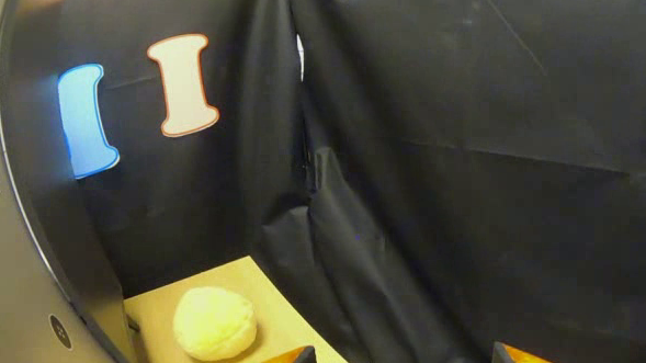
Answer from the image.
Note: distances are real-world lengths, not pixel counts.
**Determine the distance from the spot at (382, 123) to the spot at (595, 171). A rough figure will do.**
About 45 cm.

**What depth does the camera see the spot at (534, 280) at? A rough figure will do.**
About 55 cm.

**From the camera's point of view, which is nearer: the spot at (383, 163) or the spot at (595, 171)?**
The spot at (595, 171).

